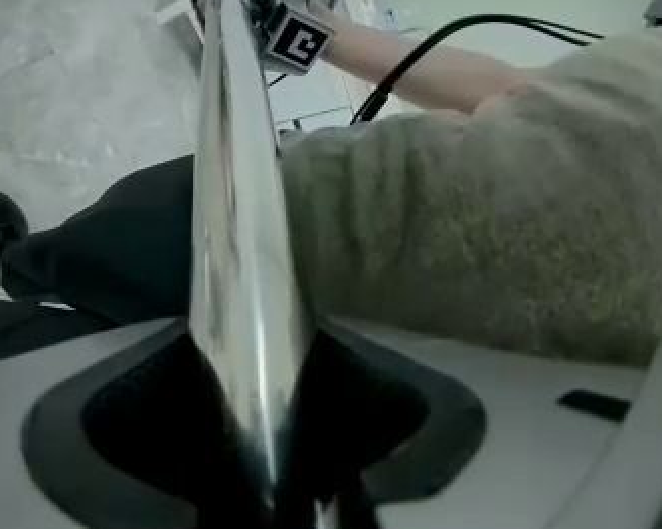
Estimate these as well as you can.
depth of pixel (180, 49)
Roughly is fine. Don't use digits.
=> Thirty-eight inches.
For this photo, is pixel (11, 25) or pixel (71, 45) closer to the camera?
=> Pixel (11, 25).
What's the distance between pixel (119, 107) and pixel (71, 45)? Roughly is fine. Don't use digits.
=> Ten inches.
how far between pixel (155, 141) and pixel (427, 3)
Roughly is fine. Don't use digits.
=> Fifty-eight inches.
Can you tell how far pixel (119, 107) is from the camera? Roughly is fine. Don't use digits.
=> Twenty-nine inches.
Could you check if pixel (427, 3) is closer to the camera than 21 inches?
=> Nope.
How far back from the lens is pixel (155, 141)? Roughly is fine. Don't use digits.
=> Thirty-six inches.
